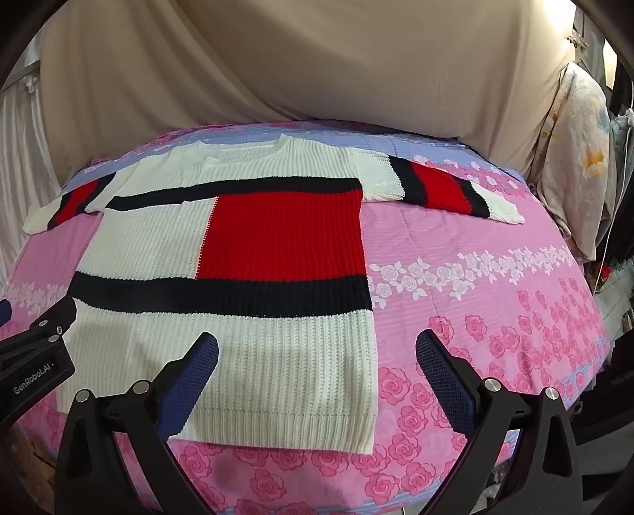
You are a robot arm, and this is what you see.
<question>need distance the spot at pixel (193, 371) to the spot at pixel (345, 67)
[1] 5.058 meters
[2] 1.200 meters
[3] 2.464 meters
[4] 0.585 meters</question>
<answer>[4]</answer>
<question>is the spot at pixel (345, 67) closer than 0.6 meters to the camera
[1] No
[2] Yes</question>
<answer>[2]</answer>
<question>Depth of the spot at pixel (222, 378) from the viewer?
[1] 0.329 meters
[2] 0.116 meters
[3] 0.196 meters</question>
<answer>[3]</answer>
